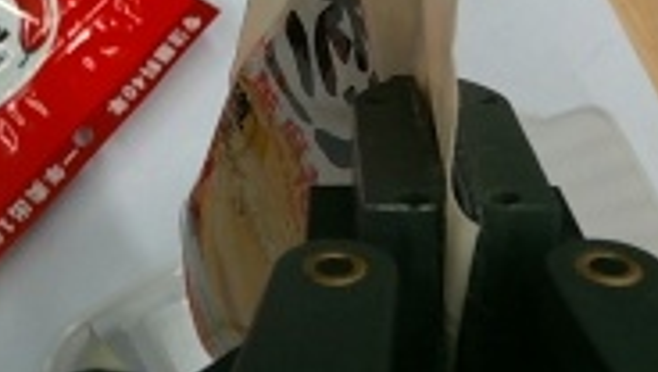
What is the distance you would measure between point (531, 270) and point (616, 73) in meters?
0.381

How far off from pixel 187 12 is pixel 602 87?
23.1cm

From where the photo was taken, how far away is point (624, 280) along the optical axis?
69 millimetres

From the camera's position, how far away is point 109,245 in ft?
1.066

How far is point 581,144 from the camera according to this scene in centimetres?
32.3

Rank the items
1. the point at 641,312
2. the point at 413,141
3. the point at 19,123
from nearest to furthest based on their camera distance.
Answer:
the point at 641,312 < the point at 413,141 < the point at 19,123

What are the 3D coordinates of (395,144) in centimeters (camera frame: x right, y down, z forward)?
(0.8, -0.5, 8.8)

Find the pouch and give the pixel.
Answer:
[334,109]

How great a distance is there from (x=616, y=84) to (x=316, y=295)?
1.302 ft

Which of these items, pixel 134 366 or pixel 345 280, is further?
pixel 134 366

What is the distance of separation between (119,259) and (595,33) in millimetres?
280

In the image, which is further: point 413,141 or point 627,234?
point 627,234

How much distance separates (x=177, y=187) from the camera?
33.7 centimetres

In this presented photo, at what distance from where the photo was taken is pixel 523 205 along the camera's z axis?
3.04 inches

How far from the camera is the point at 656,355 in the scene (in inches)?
2.34

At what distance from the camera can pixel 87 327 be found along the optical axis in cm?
31.7

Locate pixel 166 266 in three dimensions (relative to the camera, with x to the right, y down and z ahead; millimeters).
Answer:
(-67, 32, 331)

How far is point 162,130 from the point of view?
1.110 feet
